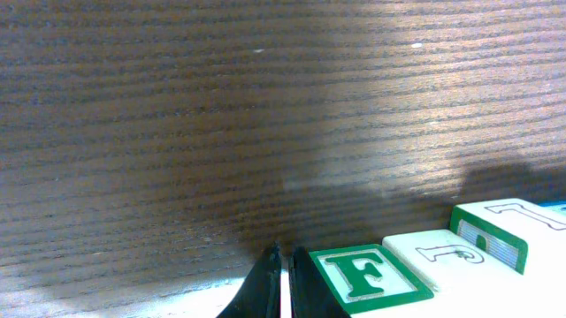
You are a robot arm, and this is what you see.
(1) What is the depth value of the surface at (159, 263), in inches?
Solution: ~3.4 inches
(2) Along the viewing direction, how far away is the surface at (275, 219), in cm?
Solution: ~9.2 centimetres
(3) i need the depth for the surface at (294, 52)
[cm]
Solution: ~8.2 centimetres
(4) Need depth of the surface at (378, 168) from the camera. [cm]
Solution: ~9.7 centimetres
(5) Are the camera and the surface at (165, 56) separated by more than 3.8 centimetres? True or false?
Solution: true
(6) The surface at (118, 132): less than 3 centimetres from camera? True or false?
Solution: false
